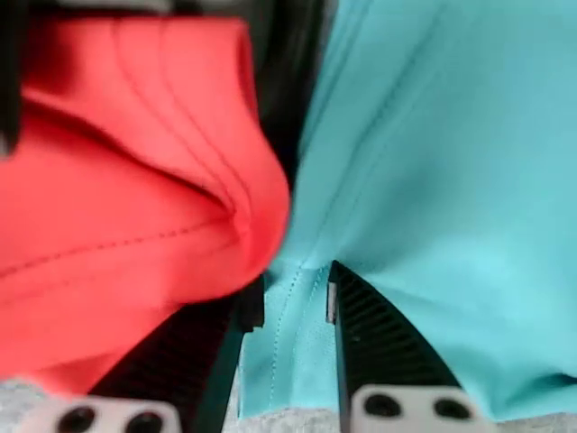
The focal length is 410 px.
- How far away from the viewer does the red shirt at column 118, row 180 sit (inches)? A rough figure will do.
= 3
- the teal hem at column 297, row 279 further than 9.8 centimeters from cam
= yes
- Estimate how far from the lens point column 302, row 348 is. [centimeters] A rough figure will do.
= 14
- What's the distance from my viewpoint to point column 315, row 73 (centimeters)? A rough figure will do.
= 9
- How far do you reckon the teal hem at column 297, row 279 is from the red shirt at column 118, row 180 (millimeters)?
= 65
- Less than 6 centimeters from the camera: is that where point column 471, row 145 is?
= no
